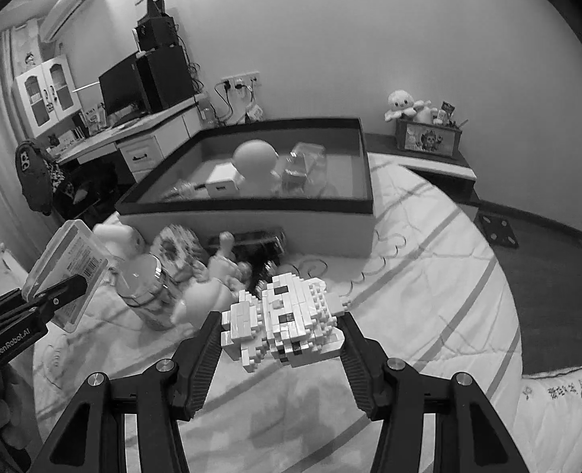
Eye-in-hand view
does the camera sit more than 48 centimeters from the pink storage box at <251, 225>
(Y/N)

N

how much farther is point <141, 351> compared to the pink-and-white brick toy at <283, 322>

about 6.8 centimeters

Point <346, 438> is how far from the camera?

about 10.7 centimeters

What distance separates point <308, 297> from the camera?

about 10.2 centimeters

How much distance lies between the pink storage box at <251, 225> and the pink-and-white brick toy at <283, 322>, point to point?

about 13.1 centimeters

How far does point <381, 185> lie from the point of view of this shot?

about 29.2 centimeters

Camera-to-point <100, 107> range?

about 144.8 centimeters

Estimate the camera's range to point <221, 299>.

about 16.7 centimeters

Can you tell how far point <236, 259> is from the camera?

about 20.8 centimeters

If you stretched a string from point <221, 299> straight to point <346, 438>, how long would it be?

about 12.7 centimeters

